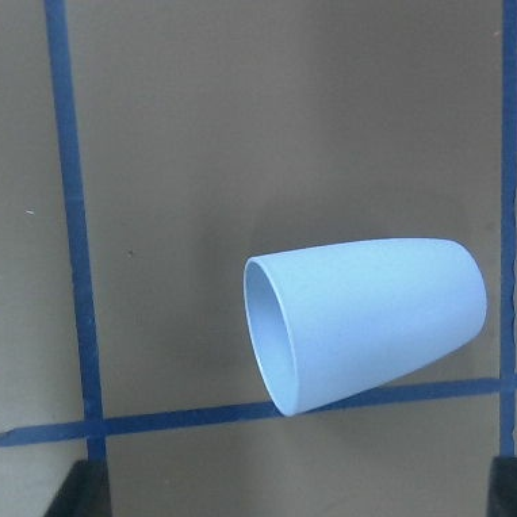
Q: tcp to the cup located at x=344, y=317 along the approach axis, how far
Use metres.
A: 0.127
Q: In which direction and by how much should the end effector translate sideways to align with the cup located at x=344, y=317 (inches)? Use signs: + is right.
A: +1.0
